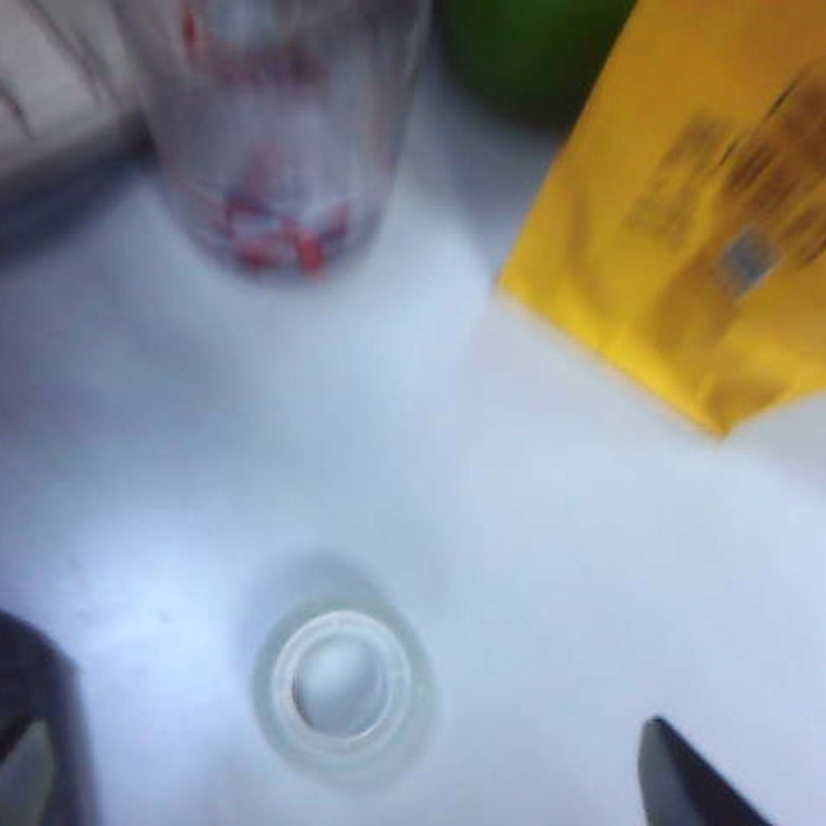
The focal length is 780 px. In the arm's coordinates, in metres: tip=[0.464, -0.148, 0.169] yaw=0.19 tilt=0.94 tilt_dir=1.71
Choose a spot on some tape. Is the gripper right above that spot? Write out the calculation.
Tape: at (345, 690)
Spot straight below the gripper: (341, 754)
Gap right in the image ≈ 0.000 m
Gap up in the image ≈ 0.016 m
Image right, in the arm's axes = (cos(yaw), sin(yaw)) = (cos(0.19), sin(0.19)) = (0.982, 0.189)
Image up, in the arm's axes = (-sin(yaw), cos(yaw)) = (-0.189, 0.982)
Move = gap right × image right + gap up × image up = 0.000 × (0.982, 0.189) + 0.016 × (-0.189, 0.982) = (-0.003, 0.016) m
Target = tip + move = (0.464, -0.148) + (-0.003, 0.016) = (0.461, -0.132) m
Length of the move = √((-0.003)² + 0.016²) = 0.016 m
Lined up (within 0.02 m)? 0.016 < 0.02, so yes
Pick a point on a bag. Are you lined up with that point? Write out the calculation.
Bag: at (745, 226)
Spot straight below the gripper: (341, 754)
Gap right in the image ≈ 0.091 m
Gap up in the image ≈ 0.119 m
Image right, in the arm's axes = (cos(yaw), sin(yaw)) = (cos(0.19), sin(0.19)) = (0.982, 0.189)
Image up, in the arm's axes = (-sin(yaw), cos(yaw)) = (-0.189, 0.982)
Move = gap right × image right + gap up × image up = 0.091 × (0.982, 0.189) + 0.119 × (-0.189, 0.982) = (0.067, 0.134) m
Target = tip + move = (0.464, -0.148) + (0.067, 0.134) = (0.531, -0.014) m
Length of the move = √(0.067² + 0.134²) = 0.150 m
Lined up (within 0.02 m)? 0.150 ≥ 0.02, so no
